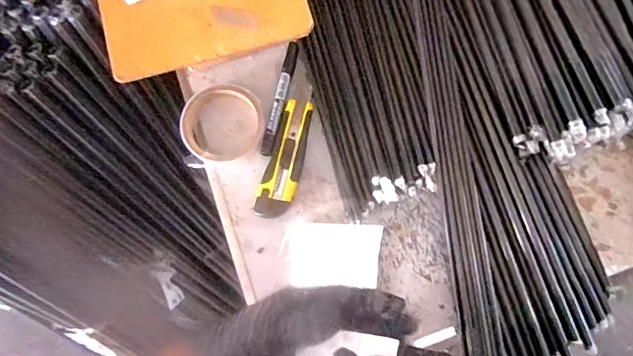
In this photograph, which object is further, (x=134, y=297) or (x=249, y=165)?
(x=134, y=297)

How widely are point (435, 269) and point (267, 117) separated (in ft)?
0.829

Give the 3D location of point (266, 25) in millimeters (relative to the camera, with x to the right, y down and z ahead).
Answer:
(-46, -144, 439)

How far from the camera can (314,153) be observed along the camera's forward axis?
525mm

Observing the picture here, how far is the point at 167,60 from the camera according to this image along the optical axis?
440 millimetres

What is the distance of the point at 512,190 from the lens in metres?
0.480

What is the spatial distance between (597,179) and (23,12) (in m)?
0.784

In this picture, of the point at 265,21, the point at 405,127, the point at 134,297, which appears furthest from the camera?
the point at 134,297

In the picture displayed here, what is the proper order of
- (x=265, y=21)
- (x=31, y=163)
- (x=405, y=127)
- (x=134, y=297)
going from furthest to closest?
1. (x=134, y=297)
2. (x=31, y=163)
3. (x=405, y=127)
4. (x=265, y=21)

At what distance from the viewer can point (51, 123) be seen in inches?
28.22

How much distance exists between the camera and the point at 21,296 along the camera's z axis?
809 millimetres

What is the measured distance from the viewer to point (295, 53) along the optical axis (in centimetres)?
54.5

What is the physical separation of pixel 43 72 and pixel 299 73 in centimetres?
38.7

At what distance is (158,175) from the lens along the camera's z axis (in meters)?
0.886

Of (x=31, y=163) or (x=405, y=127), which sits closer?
(x=405, y=127)

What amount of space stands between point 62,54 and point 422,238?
565mm

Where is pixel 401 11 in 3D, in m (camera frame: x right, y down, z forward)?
(0.100, -0.195, 0.539)

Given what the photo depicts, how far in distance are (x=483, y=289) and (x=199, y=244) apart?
664mm

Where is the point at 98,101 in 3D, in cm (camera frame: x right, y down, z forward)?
(-35.0, -12.2, 75.6)

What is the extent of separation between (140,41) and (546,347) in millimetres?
484

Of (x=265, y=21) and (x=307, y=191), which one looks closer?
(x=265, y=21)

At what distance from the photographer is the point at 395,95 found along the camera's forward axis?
0.512 m

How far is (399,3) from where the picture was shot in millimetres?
542
